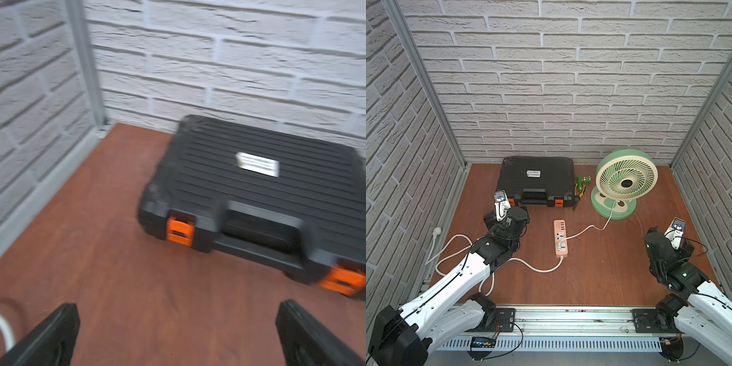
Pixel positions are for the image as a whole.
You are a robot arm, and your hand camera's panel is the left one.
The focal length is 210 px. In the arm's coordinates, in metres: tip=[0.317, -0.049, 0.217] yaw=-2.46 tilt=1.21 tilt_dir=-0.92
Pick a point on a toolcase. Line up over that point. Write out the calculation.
Toolcase: pixel (268, 196)
Where the gripper would land: (165, 359)
Offset right in the picture ~ 0.147 m
Offset up in the picture ~ 0.180 m
Picture right, in the arm's axes = (cos(yaw), sin(yaw)) = (cos(-2.46), sin(-2.46)) = (-0.777, -0.630)
Picture up, in the arm's axes = (-sin(yaw), cos(yaw)) = (0.630, -0.777)
Move = offset right * picture right + offset up * picture up = 0.147 * (-0.777, -0.630) + 0.180 * (0.630, -0.777) = (-0.001, -0.232) m
Target = tip + move = (0.317, -0.049) + (-0.001, -0.232) = (0.316, -0.281) m
Length of the move = sqrt((-0.001)**2 + (-0.232)**2) = 0.232 m
Lined up before the move (within 0.02 m)? 0.232 >= 0.02, so no
